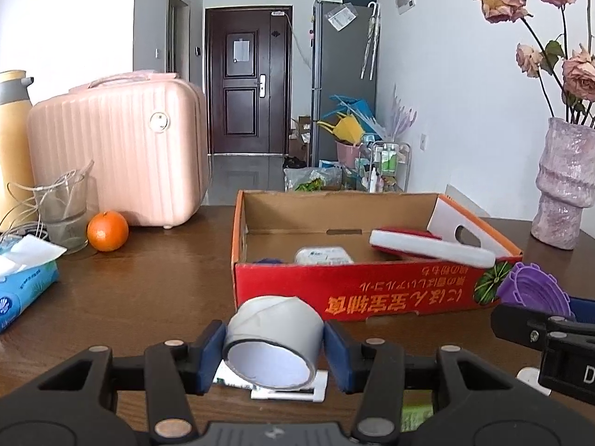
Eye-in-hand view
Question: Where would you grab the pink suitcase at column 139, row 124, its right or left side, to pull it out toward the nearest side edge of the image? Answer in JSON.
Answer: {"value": "left"}

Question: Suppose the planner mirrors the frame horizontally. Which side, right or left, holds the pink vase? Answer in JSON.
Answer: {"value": "left"}

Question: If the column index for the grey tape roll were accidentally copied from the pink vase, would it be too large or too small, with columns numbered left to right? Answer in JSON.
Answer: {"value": "too large"}

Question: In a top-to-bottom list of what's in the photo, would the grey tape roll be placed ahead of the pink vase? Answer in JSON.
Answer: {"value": "no"}

